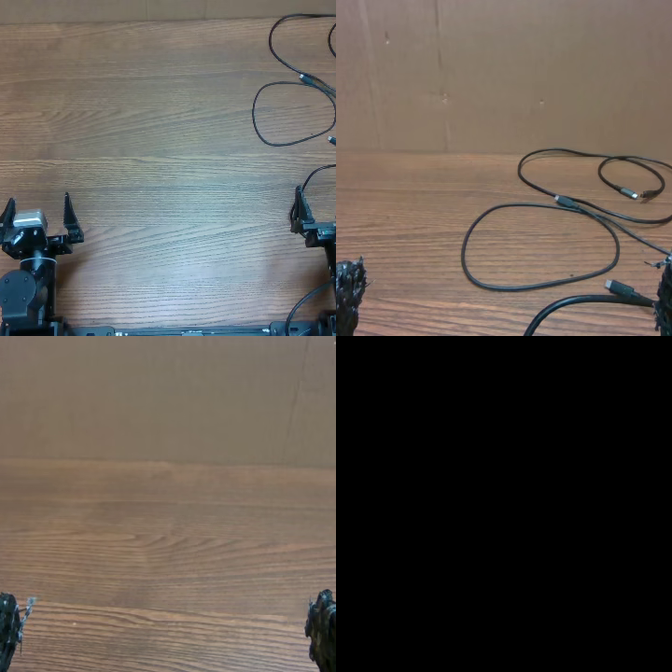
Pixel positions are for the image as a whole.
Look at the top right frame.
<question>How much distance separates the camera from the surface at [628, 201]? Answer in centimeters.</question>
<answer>It's about 46.7 cm away.</answer>
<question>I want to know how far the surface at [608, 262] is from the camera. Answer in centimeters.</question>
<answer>Its depth is about 35.0 cm.</answer>
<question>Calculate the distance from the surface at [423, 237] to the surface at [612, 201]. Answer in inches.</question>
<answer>Roughly 11.3 in.</answer>
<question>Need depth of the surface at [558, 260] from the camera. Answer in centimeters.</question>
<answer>That's 35.5 cm.</answer>
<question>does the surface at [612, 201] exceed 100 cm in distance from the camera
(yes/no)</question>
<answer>No.</answer>
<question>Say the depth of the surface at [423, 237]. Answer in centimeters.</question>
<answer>About 39.9 cm from the camera.</answer>
